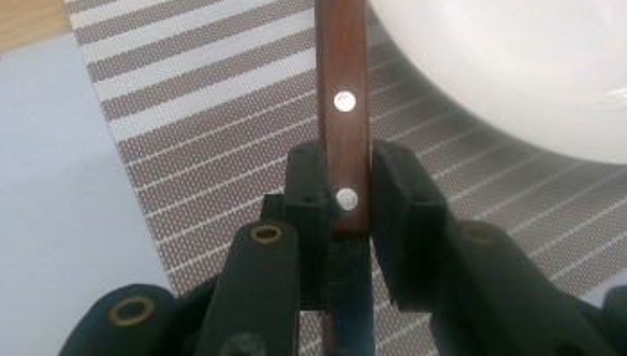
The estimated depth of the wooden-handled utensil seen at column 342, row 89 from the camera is 0.099 m.
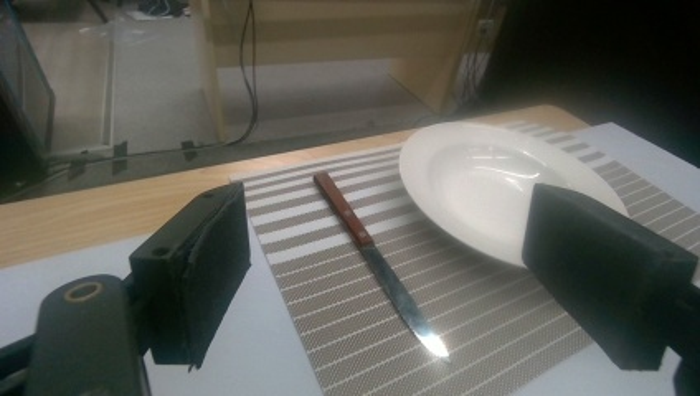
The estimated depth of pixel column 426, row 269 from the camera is 0.296 m.
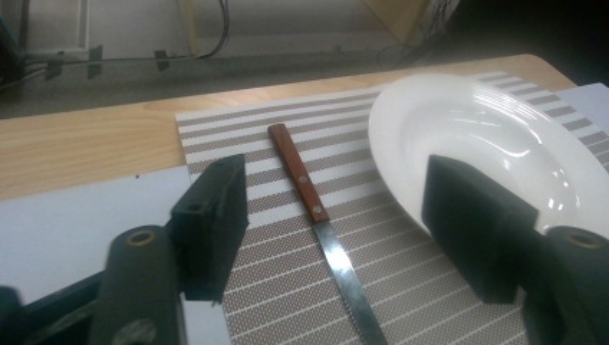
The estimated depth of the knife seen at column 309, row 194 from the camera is 0.235 m.
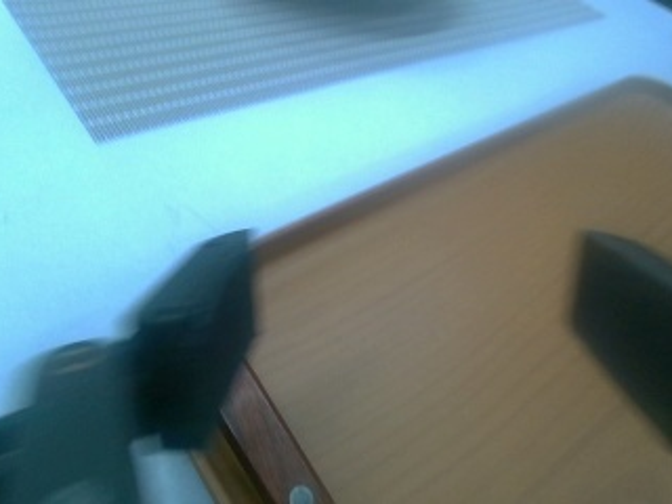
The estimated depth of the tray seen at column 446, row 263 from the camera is 0.192 m.
